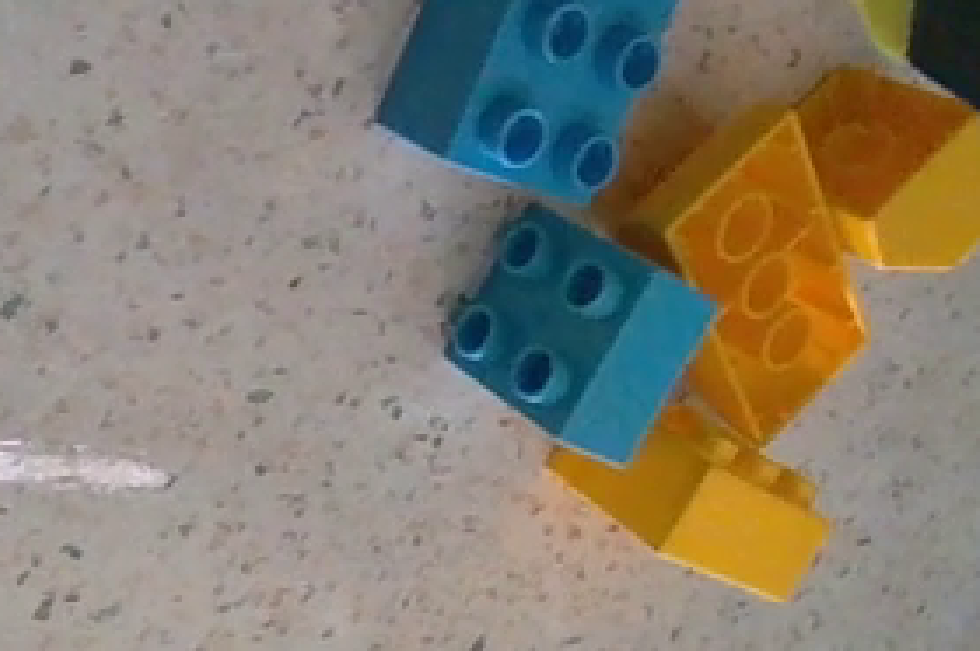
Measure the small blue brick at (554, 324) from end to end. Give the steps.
Real size: about 3.6 cm
Endpoints: (484, 286), (675, 390)
Size in pixels = sqrt((675 - 484)^2 + (390 - 286)^2) = 217 px
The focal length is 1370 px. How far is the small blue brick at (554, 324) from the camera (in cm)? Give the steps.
Distance from the camera = focal length * real size / size in pixels = 1370 * 3.6 / 217 = 22.7 cm
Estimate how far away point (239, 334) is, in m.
0.214
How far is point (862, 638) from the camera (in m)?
0.362
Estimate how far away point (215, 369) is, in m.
0.214
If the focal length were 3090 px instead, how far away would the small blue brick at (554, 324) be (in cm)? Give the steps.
Distance from the camera = focal length * real size / size in pixels = 3090 * 3.6 / 217 = 51.3 cm
